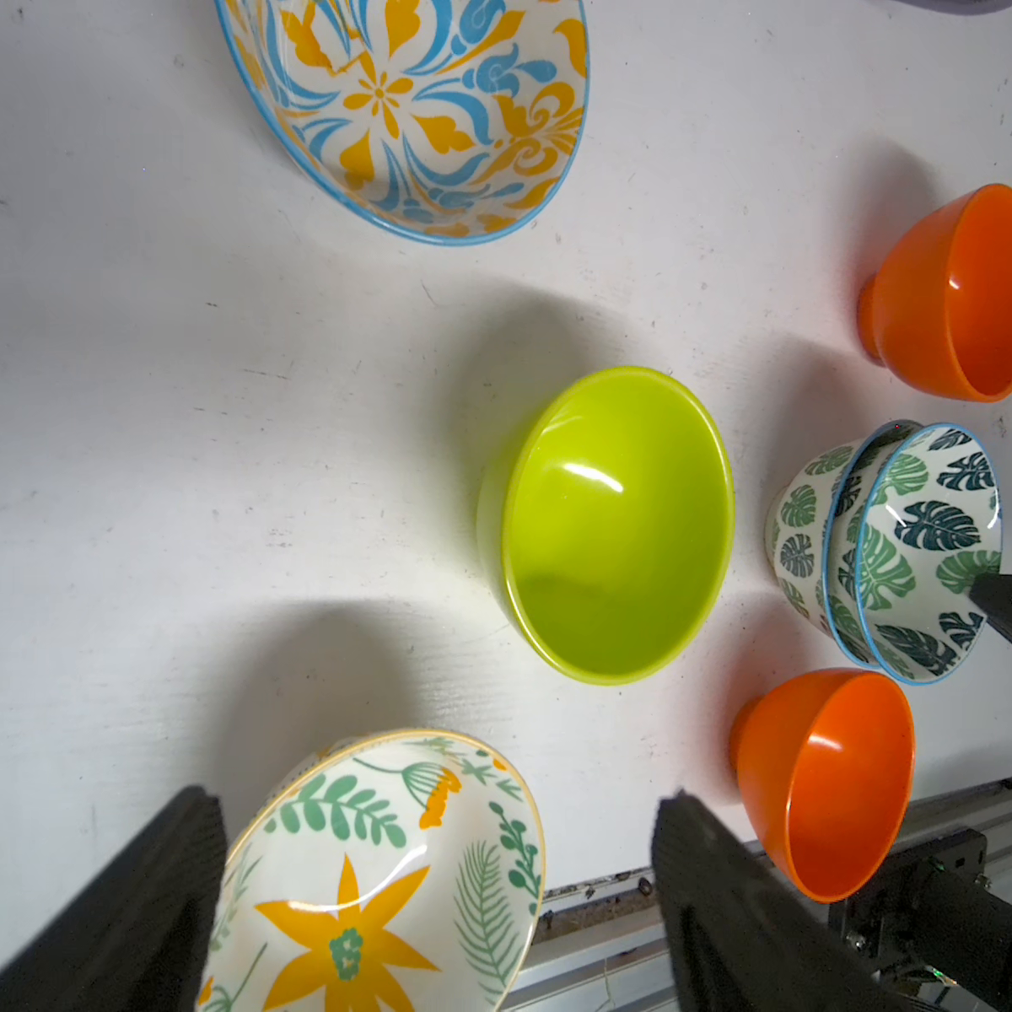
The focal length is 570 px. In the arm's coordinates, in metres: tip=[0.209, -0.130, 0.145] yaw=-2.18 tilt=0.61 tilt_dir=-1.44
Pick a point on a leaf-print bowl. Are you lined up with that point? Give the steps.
Leaf-print bowl: pixel (383, 873)
Going straight down, the gripper lands at: (281, 612)
Offset right in the picture ≈ 0.037 m
Offset up in the picture ≈ -0.107 m
Picture right, in the arm's axes = (cos(yaw), sin(yaw)) = (cos(-2.18), sin(-2.18)) = (-0.572, -0.820)
Picture up, in the arm's axes = (-sin(yaw), cos(yaw)) = (0.820, -0.572)
Move = offset right × picture right + offset up × picture up = 0.037 × (-0.572, -0.820) + (-0.107) × (0.820, -0.572) = (-0.109, 0.031) m
New position = tip + move = (0.209, -0.130) + (-0.109, 0.031) = (0.100, -0.099) m
Length of the move = √((-0.109)² + 0.031²) = 0.113 m
Lined up (within 0.02 m)? 0.113 ≥ 0.02, so no
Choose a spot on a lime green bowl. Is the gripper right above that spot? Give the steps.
Lime green bowl: pixel (619, 497)
Going straight down, the gripper lands at: (281, 612)
Offset right in the picture ≈ 0.144 m
Offset up in the picture ≈ 0.037 m
Picture right, in the arm's axes = (cos(yaw), sin(yaw)) = (cos(-2.18), sin(-2.18)) = (-0.572, -0.820)
Picture up, in the arm's axes = (-sin(yaw), cos(yaw)) = (0.820, -0.572)
Move = offset right × picture right + offset up × picture up = 0.144 × (-0.572, -0.820) + 0.037 × (0.820, -0.572) = (-0.052, -0.139) m
New position = tip + move = (0.209, -0.130) + (-0.052, -0.139) = (0.157, -0.269) m
Length of the move = √((-0.052)² + (-0.139)²) = 0.148 m
Lined up (within 0.02 m)? 0.148 ≥ 0.02, so no
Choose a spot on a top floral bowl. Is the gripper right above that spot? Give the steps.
Top floral bowl: pixel (422, 103)
Going straight down, the gripper lands at: (281, 612)
Offset right in the picture ≈ 0.055 m
Offset up in the picture ≈ 0.183 m
Picture right, in the arm's axes = (cos(yaw), sin(yaw)) = (cos(-2.18), sin(-2.18)) = (-0.572, -0.820)
Picture up, in the arm's axes = (-sin(yaw), cos(yaw)) = (0.820, -0.572)
Move = offset right × picture right + offset up × picture up = 0.055 × (-0.572, -0.820) + 0.183 × (0.820, -0.572) = (0.119, -0.150) m
New position = tip + move = (0.209, -0.130) + (0.119, -0.150) = (0.328, -0.280) m
Length of the move = √(0.119² + (-0.150)²) = 0.191 m
Lined up (within 0.02 m)? 0.191 ≥ 0.02, so no
